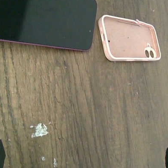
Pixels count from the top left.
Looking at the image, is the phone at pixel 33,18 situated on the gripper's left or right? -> left
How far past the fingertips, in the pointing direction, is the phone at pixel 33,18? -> roughly 123 mm
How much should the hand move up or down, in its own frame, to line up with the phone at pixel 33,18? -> 69 mm up
